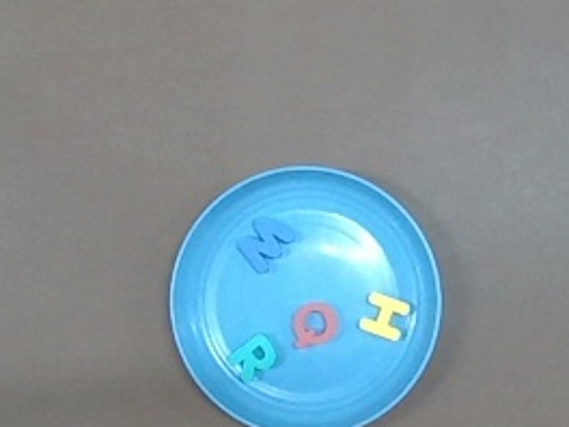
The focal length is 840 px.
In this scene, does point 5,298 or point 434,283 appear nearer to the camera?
point 434,283

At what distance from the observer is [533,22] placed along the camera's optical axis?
617 mm

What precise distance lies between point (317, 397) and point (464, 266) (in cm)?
14.7

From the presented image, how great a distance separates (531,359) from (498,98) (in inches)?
7.65

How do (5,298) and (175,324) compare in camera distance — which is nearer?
(175,324)

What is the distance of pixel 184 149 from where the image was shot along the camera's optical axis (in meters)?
0.644

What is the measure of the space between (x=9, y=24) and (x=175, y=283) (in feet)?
0.789

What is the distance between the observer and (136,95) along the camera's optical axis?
0.651 metres

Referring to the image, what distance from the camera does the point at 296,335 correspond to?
62.0 cm

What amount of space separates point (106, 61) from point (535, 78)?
1.056 feet

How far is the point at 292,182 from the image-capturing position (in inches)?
24.35

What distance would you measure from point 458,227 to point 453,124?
0.076 m

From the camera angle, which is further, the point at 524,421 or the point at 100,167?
the point at 100,167

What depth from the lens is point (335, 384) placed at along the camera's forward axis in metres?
0.614

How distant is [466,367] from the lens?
609 mm

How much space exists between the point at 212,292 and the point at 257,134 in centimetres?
12.3

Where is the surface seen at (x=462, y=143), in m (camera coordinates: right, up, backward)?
(0.132, 0.051, -0.619)

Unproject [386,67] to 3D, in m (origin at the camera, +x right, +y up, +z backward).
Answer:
(0.077, 0.107, -0.629)

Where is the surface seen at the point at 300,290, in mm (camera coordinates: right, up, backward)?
(13, -58, -622)

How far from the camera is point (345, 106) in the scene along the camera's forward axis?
0.631m

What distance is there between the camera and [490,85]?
61.9 centimetres
